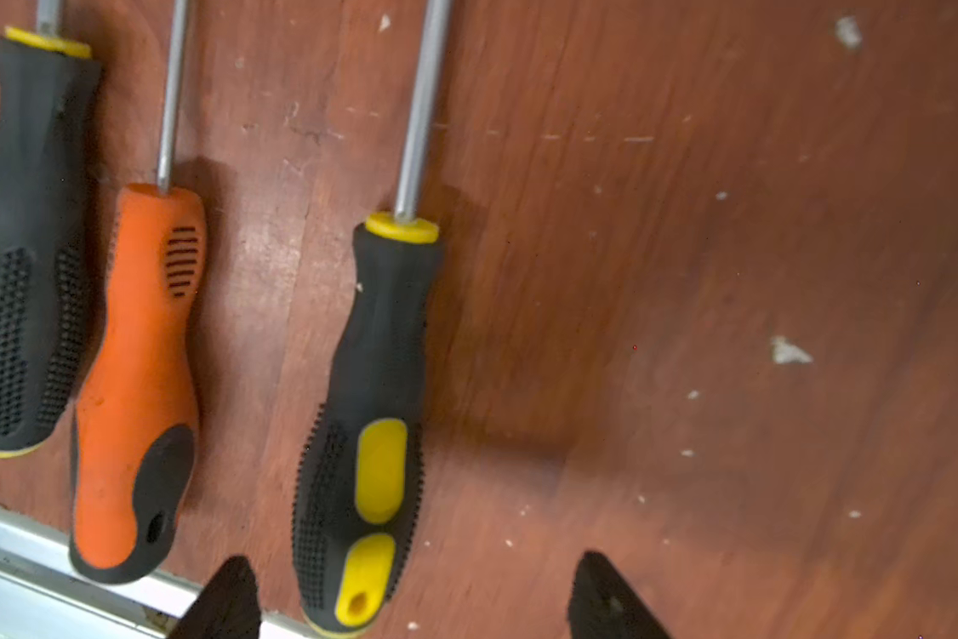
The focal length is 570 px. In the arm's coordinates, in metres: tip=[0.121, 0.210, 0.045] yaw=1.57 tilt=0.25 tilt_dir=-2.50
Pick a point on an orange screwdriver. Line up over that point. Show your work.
Orange screwdriver: at (137, 398)
Spot straight below the gripper: (427, 494)
Gap right in the picture ≈ -0.059 m
Gap up in the picture ≈ 0.017 m
Picture right, in the arm's axes = (cos(yaw), sin(yaw)) = (cos(1.57), sin(1.57)) = (0.001, 1.000)
Picture up, in the arm's axes = (-sin(yaw), cos(yaw)) = (-1.000, 0.001)
Move = gap right · picture right + gap up · picture up = -0.059 · (0.001, 1.000) + 0.017 · (-1.000, 0.001) = (-0.017, -0.059) m
Goal = tip + move = (0.121, 0.210) + (-0.017, -0.059) = (0.104, 0.151) m
Distance to move = √((-0.017)² + (-0.059)²) = 0.061 m
Lined up to begin with (within 0.02 m)? 0.061 ≥ 0.02, so no
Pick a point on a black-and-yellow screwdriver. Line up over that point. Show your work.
Black-and-yellow screwdriver: at (358, 491)
Spot straight below the gripper: (427, 494)
Gap right in the picture ≈ -0.012 m
Gap up in the picture ≈ 0.005 m
Picture right, in the arm's axes = (cos(yaw), sin(yaw)) = (cos(1.57), sin(1.57)) = (0.001, 1.000)
Picture up, in the arm's axes = (-sin(yaw), cos(yaw)) = (-1.000, 0.001)
Move = gap right · picture right + gap up · picture up = -0.012 · (0.001, 1.000) + 0.005 · (-1.000, 0.001) = (-0.005, -0.012) m
Goal = tip + move = (0.121, 0.210) + (-0.005, -0.012) = (0.116, 0.198) m
Distance to move = √((-0.005)² + (-0.012)²) = 0.013 m
Lined up to begin with (within 0.02 m)? 0.013 < 0.02, so yes
